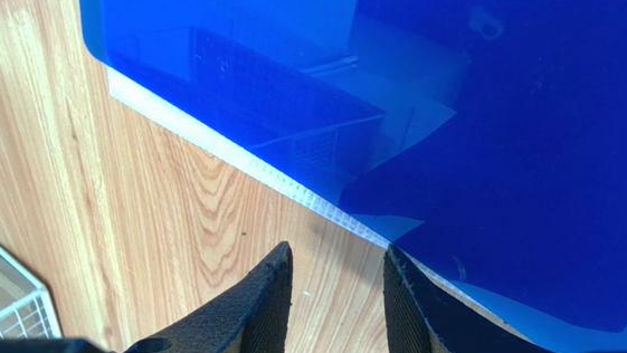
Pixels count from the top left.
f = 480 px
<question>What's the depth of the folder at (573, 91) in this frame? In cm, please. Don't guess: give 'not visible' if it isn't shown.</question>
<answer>approximately 9.7 cm</answer>
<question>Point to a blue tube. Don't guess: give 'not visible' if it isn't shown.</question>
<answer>not visible</answer>
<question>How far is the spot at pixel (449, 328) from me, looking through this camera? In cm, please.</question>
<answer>approximately 8.1 cm</answer>
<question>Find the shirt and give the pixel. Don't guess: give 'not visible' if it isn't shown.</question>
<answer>not visible</answer>
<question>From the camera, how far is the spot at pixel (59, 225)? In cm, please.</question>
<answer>approximately 28.1 cm</answer>
